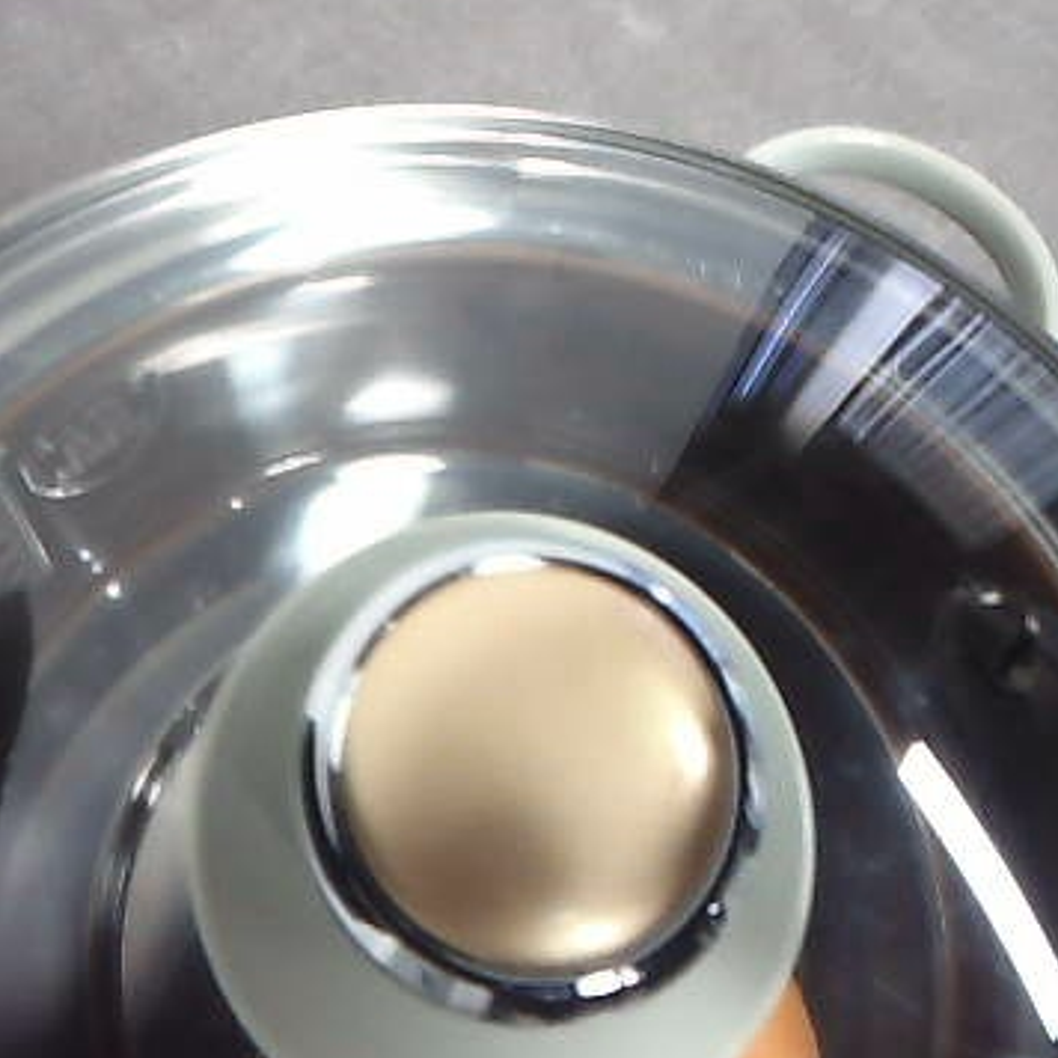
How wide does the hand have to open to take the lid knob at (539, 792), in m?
Looks like 0.040 m.
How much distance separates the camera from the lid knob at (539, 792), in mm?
Its depth is about 137 mm.
